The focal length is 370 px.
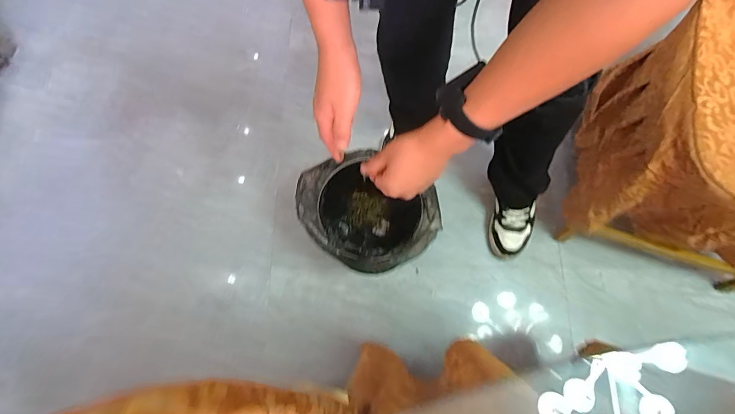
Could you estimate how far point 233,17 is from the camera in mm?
1315

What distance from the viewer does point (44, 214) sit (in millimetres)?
1063

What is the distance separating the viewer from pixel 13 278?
39.97 inches

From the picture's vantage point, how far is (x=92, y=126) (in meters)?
1.162

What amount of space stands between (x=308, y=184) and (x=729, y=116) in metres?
0.792

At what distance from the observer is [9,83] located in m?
1.181

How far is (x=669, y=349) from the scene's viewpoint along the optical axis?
0.865 m

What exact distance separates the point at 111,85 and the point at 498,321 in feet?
4.664

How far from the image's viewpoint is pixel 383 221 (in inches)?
39.20

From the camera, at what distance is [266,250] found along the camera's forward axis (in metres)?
1.039

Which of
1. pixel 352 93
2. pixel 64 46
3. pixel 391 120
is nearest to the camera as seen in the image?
pixel 352 93

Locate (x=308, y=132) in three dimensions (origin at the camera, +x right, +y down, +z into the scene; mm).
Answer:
(-182, -229, 1128)

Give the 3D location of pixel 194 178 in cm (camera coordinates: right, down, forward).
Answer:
(-52.3, -8.7, 110.6)

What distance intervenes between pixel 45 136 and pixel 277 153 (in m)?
0.739

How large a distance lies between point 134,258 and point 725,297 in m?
1.561

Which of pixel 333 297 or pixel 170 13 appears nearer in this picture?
pixel 333 297

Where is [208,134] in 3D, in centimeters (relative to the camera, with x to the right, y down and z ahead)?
(-50.3, -23.1, 116.1)

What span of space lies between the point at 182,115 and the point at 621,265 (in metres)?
1.408

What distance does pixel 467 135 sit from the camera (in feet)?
1.335

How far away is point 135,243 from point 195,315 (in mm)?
273

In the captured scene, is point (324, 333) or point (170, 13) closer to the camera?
point (324, 333)

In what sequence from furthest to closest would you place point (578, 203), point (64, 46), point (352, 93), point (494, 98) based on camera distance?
point (64, 46) > point (578, 203) > point (352, 93) > point (494, 98)

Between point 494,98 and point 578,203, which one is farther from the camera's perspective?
point 578,203
